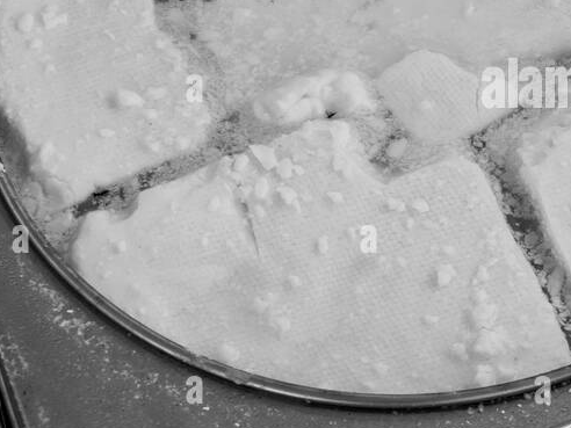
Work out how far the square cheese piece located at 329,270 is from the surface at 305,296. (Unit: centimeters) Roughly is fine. About 1 cm.
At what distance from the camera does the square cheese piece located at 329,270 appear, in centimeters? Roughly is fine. About 57 cm.
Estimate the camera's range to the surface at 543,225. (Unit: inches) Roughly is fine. About 23 in.
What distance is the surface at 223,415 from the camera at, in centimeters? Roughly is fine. About 54 cm.
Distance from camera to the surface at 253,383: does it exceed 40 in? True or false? False.
